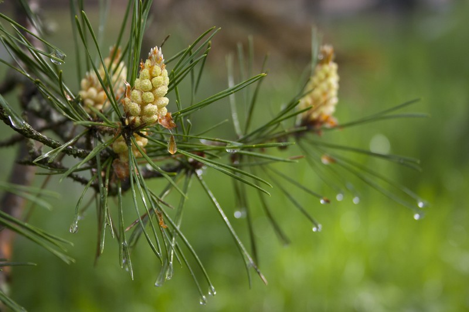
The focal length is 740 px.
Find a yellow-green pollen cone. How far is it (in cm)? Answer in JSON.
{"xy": [321, 92], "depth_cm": 25.9}
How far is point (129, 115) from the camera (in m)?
0.204
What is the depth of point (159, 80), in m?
0.196
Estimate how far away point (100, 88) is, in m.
0.231
